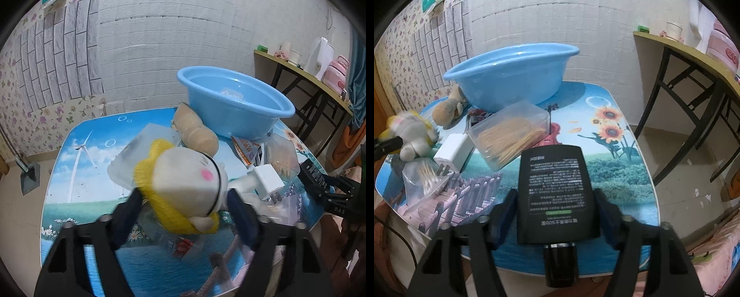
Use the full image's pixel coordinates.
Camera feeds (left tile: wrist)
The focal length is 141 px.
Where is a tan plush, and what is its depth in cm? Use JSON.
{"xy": [195, 130], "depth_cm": 19.8}
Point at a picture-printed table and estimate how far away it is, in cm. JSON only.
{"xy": [96, 146], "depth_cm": 21.9}
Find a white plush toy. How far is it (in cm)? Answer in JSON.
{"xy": [183, 180], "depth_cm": 10.0}
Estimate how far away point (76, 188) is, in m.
0.16
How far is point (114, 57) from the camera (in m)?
0.51
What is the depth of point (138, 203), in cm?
9.1
